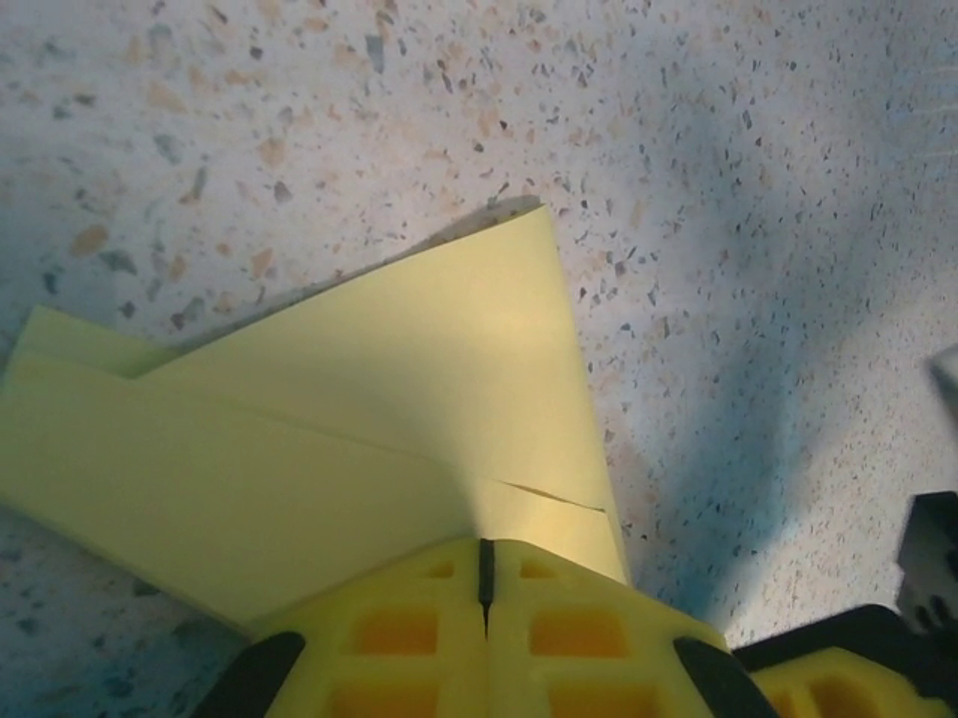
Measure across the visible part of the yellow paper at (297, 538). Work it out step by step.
Real size ≈ 2.3 cm
Edges: (278, 609), (326, 436)
Apparent size = √((326 − 278)² + (609 − 436)²) = 180 px
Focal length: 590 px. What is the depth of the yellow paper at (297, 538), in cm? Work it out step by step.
Depth = focal length × real size ÷ apparent size = 590 × 2.3 ÷ 180 = 7.5 cm
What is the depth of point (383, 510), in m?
0.082
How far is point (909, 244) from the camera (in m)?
0.234
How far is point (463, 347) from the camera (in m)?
0.088
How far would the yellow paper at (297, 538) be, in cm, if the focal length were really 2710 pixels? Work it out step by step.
Depth = focal length × real size ÷ apparent size = 2710 × 2.3 ÷ 180 = 34.6 cm
